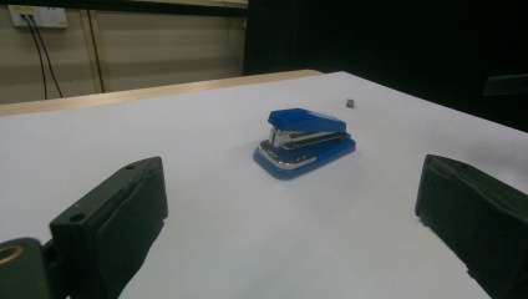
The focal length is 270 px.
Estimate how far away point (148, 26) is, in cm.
140.5
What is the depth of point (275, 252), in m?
0.200
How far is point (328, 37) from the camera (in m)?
1.101
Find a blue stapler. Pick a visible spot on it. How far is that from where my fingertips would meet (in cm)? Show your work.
Where the fingertips would meet: at (287, 167), depth ≈ 11.4 cm
Blue stapler: at (310, 140), depth ≈ 30.6 cm
Forward = object depth - fingertip depth = 30.6 - 11.4 = 19.2 cm
Right of the fingertips ≈ 4.3 cm
Down from the fingertips ≈ -1.8 cm
Straight-line distance = √(forward² + right² + down²) = √(19.2² + 4.3² + (-1.8)²) = 19.8 cm
